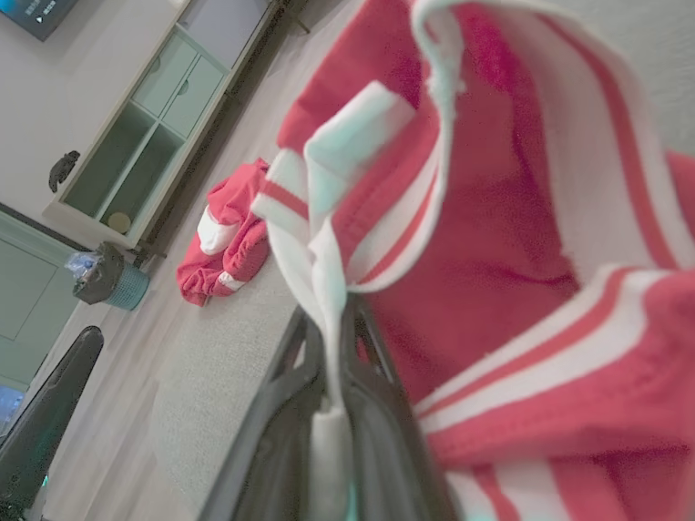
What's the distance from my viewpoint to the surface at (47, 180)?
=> About 2.1 m.
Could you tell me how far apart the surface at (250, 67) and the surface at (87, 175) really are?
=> About 1.2 m.
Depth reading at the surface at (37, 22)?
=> About 2.0 m.
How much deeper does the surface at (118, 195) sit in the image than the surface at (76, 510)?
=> About 0.7 m.
